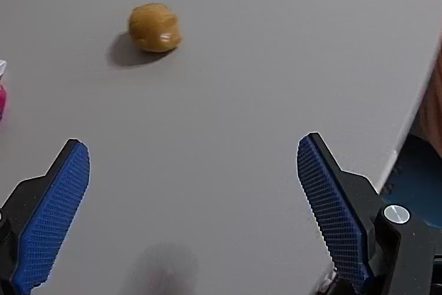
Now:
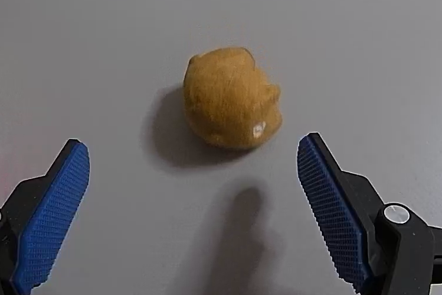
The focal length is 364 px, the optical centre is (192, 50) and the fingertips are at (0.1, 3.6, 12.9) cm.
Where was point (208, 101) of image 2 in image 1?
[137, 21]
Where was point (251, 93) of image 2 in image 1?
[159, 15]
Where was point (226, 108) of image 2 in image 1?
[146, 23]
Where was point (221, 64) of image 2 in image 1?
[146, 7]
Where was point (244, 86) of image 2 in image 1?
[155, 13]
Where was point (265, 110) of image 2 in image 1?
[168, 25]
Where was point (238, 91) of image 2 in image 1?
[152, 15]
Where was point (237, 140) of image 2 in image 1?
[153, 42]
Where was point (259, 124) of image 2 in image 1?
[166, 33]
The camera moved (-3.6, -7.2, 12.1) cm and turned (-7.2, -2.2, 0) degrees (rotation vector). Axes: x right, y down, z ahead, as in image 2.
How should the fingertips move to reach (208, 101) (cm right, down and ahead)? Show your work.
Match in image 1: (137, 21)
Lens distortion: small
With the camera's turn undone = (137, 21) rotated by (7.2, 2.2, 0) degrees = (150, -25)
Disparity in y = -25 - 101 = -126 px
Pixels from centre = -25 - 50 = -75 px
Depth = (focal length * move down - pixels from centre * move ahead) / disparity = (364 * (-7.2) - (-75) * 12.1) / (-126) = (-2620.8 - (-907.5)) / (-126) = -1713.3 / (-126) = 13.6 cm
Right of the camera = (x - centre x) * depth / focal length = (208 - 192) * 13.6 / 364 = 0.6 cm
Down from the camera = (y - centre y) * depth / focal length = (101 - 50) * 13.6 / 364 = 1.9 cm
Offset = (right, down, depth) - fingertips = (0.6, 1.9, 13.6) - (0.1, 3.6, 12.9) = (0.5, -1.7, 0.7) cm
If I closed now, would that point be between the fingertips? maybe
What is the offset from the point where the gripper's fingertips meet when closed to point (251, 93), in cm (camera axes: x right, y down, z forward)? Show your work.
Match in image 1: (159, 15)
Lens distortion: small
With the camera's turn undone = (159, 15) rotated by (7.2, 2.2, 0) degrees = (173, -32)
Disparity in y = -32 - 93 = -125 px
Pixels from centre = -32 - 50 = -82 px
Depth = (focal length * move down - pixels from centre * move ahead) / disparity = (364 * (-7.2) - (-82) * 12.1) / (-125) = (-2620.8 - (-992.2)) / (-125) = -1628.6 / (-125) = 13.0 cm
Right of the camera = (x - centre x) * depth / focal length = (251 - 192) * 13.0 / 364 = 2.1 cm
Down from the camera = (y - centre y) * depth / focal length = (93 - 50) * 13.0 / 364 = 1.5 cm
Offset = (right, down, depth) - fingertips = (2.1, 1.5, 13.0) - (0.1, 3.6, 12.9) = (2.0, -2.1, 0.1) cm
If I closed now, would that point be between the fingertips? no
